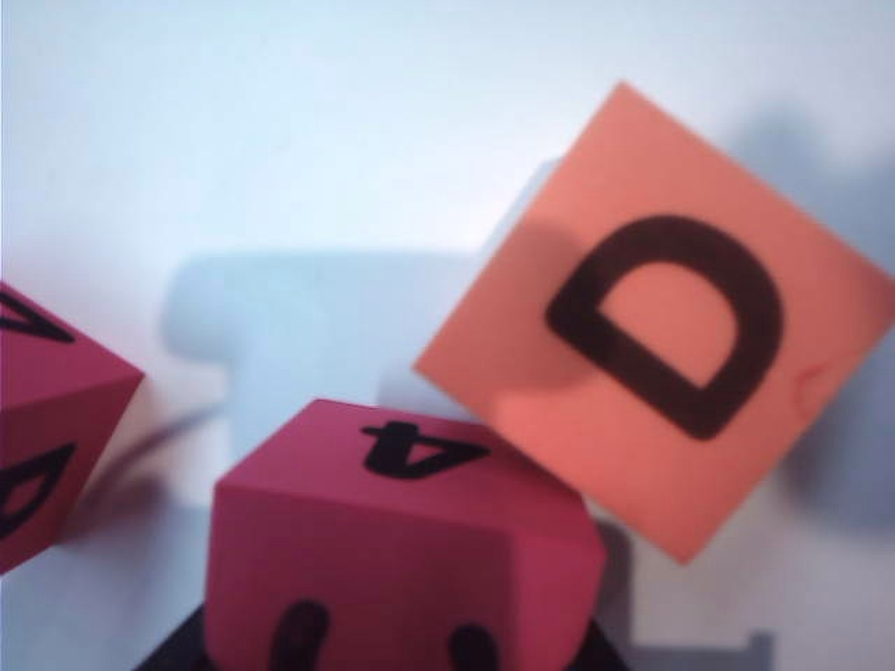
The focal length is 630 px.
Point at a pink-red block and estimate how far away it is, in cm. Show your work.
Pixel: (386, 538)
Endpoints: (211, 536), (597, 536)
Span in pixels = 597 - 211 = 386 px
Real span: about 4.9 cm
Distance from the camera = focal length * real span / span in pixels = 630 * 4.9 / 386 = 8.0 cm
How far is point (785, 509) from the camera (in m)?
0.141
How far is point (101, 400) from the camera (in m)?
0.137
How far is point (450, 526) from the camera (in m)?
0.079
